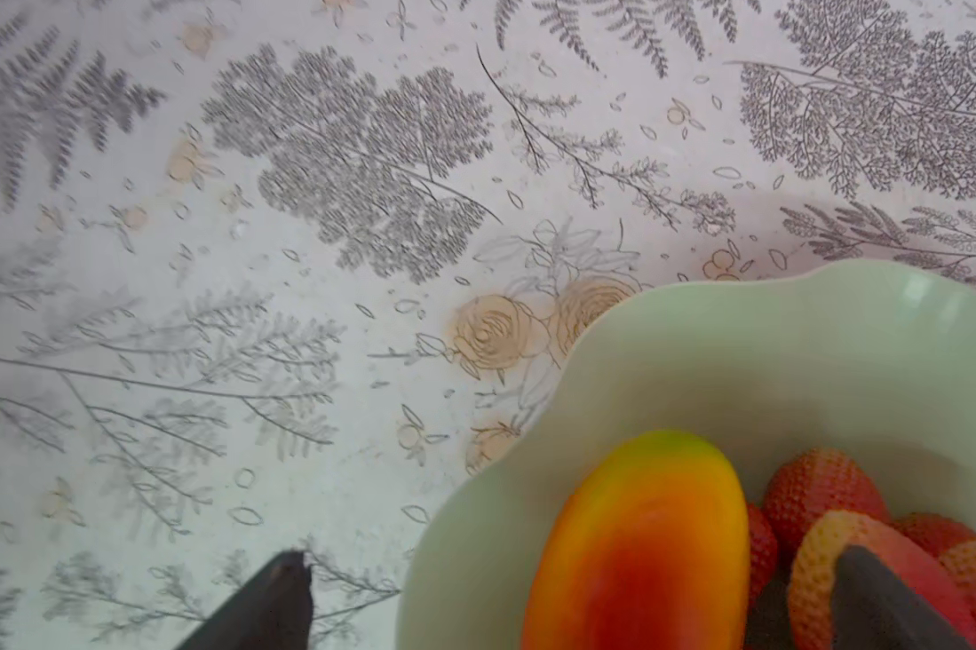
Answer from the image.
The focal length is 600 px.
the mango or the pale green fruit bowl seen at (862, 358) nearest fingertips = the mango
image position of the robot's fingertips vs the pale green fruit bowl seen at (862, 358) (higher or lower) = lower
